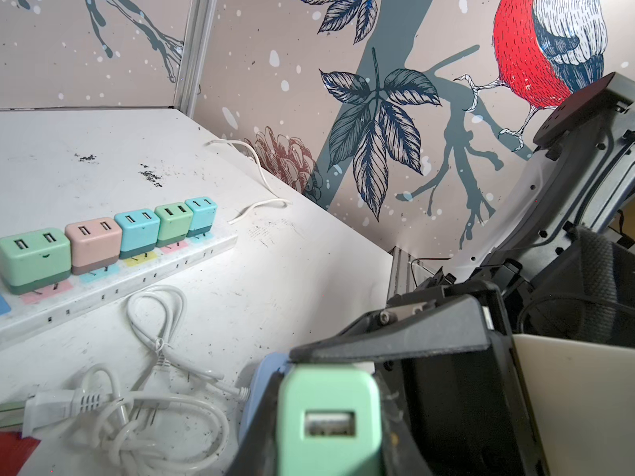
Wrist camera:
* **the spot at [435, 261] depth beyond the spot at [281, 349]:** 38 cm
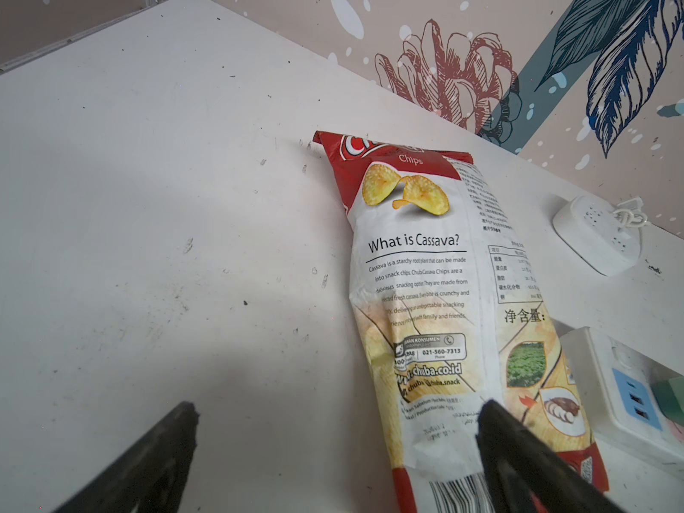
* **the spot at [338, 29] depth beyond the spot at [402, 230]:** 25 cm
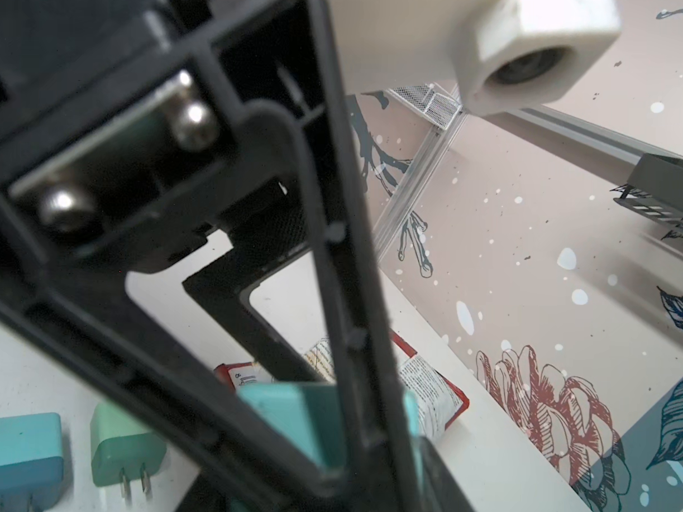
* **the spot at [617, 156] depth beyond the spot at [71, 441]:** 33 cm
